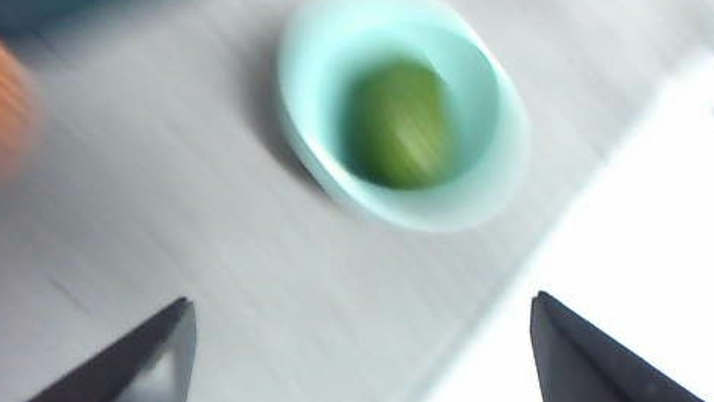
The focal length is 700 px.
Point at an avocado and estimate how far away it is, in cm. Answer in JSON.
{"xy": [399, 124], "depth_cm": 34.3}
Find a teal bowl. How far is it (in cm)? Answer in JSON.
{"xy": [309, 70], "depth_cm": 36.4}
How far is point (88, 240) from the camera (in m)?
0.314
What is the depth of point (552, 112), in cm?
44.6
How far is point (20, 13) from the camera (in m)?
0.336
